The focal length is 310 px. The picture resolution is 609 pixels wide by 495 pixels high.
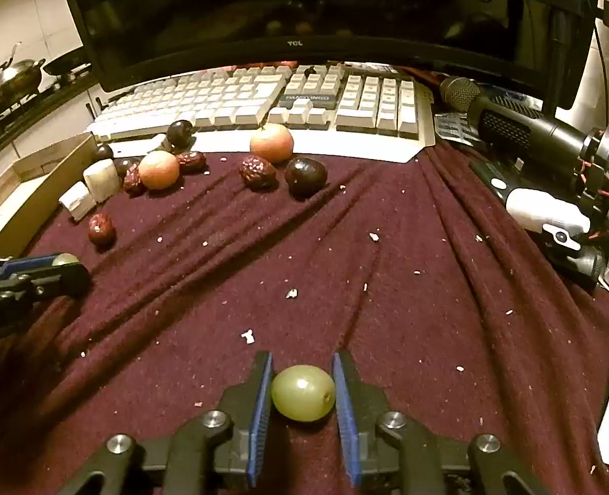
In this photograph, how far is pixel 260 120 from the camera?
28.7 centimetres

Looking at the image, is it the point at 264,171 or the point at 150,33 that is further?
the point at 150,33

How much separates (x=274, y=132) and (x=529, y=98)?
1.188ft

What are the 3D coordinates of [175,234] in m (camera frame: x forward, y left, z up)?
(0.195, 0.084, 0.010)

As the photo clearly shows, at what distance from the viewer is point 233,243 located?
0.601 feet

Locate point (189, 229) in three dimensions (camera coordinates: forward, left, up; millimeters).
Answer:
(197, 75, 13)

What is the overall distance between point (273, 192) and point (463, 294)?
0.141 m

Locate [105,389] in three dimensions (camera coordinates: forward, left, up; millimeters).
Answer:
(118, 97, -66)

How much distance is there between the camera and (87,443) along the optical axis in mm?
97

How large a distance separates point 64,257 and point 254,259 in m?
0.130

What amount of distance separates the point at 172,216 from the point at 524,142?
0.267m

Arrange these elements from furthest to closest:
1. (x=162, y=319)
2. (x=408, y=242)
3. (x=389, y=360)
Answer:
(x=408, y=242), (x=162, y=319), (x=389, y=360)

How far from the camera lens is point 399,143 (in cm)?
25.3

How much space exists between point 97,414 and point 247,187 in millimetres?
177

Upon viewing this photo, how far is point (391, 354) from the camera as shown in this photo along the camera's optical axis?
0.125 metres

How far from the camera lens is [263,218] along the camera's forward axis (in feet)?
0.648

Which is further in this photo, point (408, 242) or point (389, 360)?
point (408, 242)

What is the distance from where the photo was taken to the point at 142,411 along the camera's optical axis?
0.111 meters

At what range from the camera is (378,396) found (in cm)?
8.6

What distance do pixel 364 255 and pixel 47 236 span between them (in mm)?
275

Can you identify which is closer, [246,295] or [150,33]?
[246,295]

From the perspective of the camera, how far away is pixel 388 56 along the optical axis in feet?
1.037

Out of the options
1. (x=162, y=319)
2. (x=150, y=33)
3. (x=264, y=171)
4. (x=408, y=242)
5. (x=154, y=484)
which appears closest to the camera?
(x=154, y=484)
